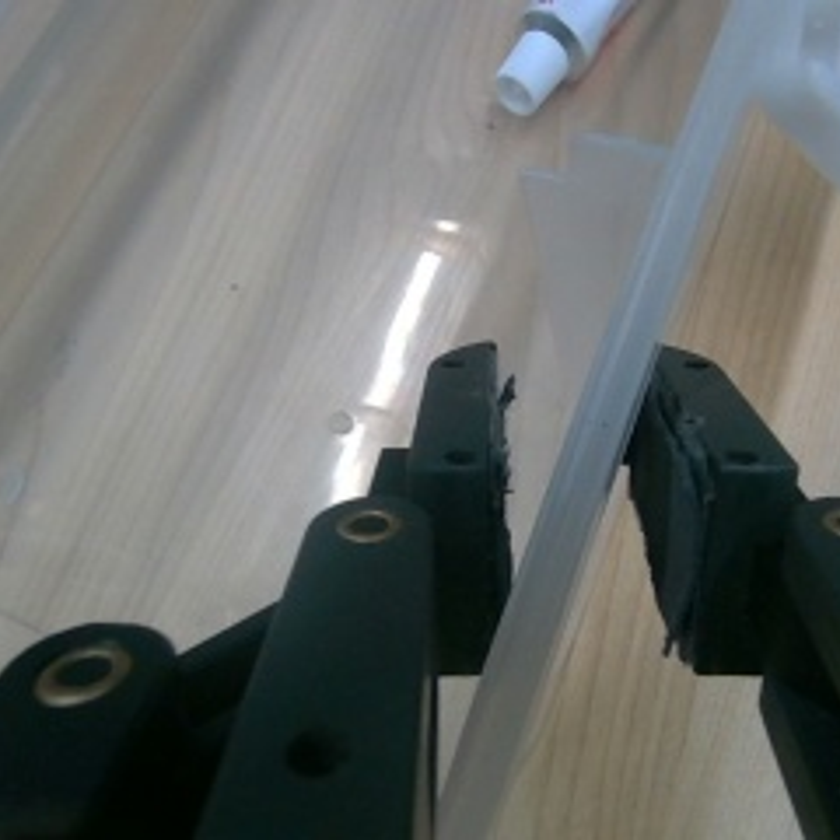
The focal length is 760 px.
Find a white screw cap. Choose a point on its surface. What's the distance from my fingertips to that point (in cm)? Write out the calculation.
Where the fingertips would meet: at (580, 463), depth ≈ 11.2 cm
White screw cap: at (533, 71), depth ≈ 18.9 cm
Forward = object depth - fingertip depth = 18.9 - 11.2 = 7.7 cm
Right of the fingertips ≈ -0.4 cm
Down from the fingertips ≈ -9.3 cm
Distance = sqrt(forward^2 + right^2 + down^2) = sqrt(7.7^2 + (-0.4)^2 + (-9.3)^2) = 12.1 cm
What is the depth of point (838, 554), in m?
0.069
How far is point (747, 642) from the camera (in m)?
0.082
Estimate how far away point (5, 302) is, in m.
0.212
